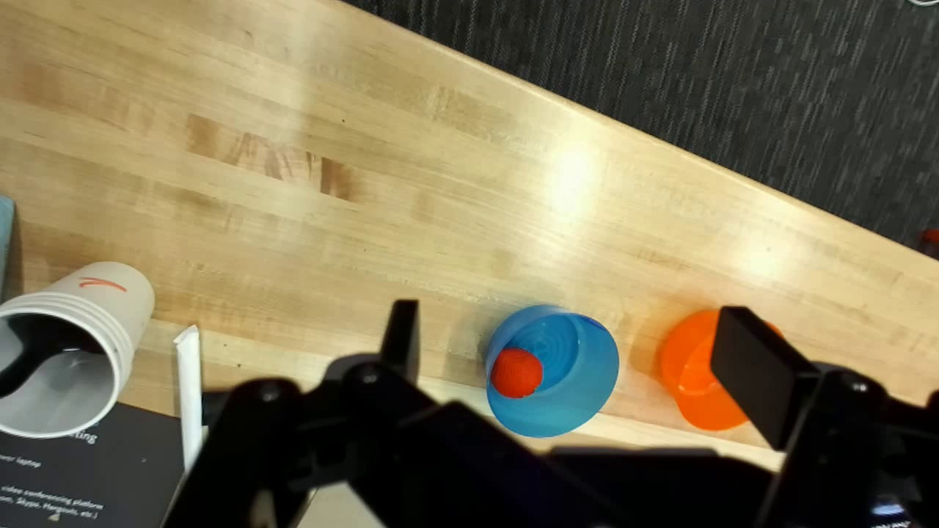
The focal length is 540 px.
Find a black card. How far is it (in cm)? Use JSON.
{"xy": [89, 469], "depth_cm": 41.8}
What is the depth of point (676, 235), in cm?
49.7
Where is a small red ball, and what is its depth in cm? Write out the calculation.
Position in the image: (518, 372)
Edges: (506, 397), (527, 351)
Apparent size = √((527 − 506)² + (397 − 351)²) = 51 px
Real size ≈ 4.2 cm
Distance = focal length × real size / apparent size = 540 × 4.2 / 51 = 44.5 cm
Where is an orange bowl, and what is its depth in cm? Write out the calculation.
Position in the image: (681, 367)
Edges: (680, 319), (711, 430)
Apparent size = √((711 − 680)² + (430 − 319)²) = 115 px
Real size ≈ 11.3 cm
Distance = focal length × real size / apparent size = 540 × 11.3 / 115 = 53.1 cm
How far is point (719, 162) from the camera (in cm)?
168.4
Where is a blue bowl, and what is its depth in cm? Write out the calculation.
Position in the image: (579, 396)
Edges: (486, 371), (619, 371)
Apparent size = 619 − 486 = 133 px
Real size ≈ 11.9 cm
Distance = focal length × real size / apparent size = 540 × 11.9 / 133 = 48.3 cm
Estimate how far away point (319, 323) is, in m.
0.437
